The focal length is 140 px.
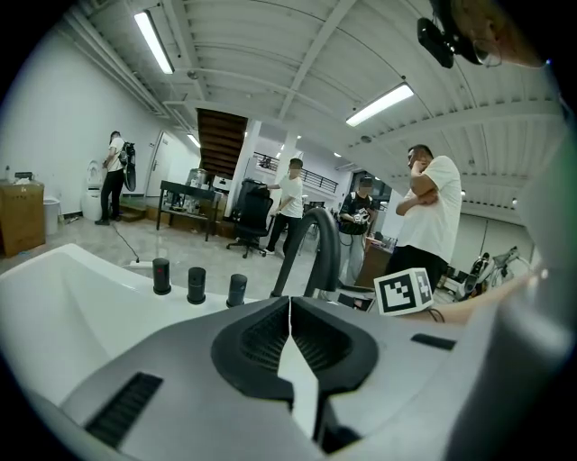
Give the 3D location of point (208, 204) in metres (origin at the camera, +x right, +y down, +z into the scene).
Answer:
(-1.704, -0.547, 2.655)

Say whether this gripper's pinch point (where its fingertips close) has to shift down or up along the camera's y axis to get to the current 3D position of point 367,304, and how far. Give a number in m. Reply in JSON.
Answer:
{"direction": "down", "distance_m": 0.079}

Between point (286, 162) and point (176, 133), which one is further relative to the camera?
point (176, 133)

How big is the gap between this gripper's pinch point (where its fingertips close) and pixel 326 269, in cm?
4.2

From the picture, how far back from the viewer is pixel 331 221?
16.6 centimetres

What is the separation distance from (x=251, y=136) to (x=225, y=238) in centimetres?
243.1

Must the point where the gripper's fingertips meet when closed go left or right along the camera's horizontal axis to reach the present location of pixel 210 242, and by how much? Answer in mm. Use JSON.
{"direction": "left", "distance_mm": 1383}

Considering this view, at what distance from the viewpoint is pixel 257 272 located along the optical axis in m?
1.742

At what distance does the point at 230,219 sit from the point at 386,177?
15.134ft

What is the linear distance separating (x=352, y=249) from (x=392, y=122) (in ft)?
7.853

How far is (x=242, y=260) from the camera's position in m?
1.953

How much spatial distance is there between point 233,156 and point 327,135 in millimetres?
2755

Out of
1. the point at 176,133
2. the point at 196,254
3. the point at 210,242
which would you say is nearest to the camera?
the point at 196,254

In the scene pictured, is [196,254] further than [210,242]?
No

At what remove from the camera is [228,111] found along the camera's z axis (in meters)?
2.268

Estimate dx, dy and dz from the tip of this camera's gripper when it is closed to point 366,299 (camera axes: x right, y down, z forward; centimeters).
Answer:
(13.2, 7.1, 10.0)

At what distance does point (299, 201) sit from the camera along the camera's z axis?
89.45 inches

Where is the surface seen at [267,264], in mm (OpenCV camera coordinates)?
(-326, 528, 2061)

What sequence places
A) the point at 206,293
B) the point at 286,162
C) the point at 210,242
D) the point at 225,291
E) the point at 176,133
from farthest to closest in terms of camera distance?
1. the point at 176,133
2. the point at 286,162
3. the point at 210,242
4. the point at 225,291
5. the point at 206,293

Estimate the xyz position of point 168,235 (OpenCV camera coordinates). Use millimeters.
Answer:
(-2049, 88, 1885)

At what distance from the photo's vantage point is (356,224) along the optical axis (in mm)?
1641

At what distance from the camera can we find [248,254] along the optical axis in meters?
2.239

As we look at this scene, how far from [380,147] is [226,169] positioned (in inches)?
175.51

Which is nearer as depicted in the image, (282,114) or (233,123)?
(282,114)

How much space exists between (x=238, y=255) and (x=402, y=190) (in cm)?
530.7

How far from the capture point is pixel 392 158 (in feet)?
8.876

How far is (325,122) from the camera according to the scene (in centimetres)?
243.7
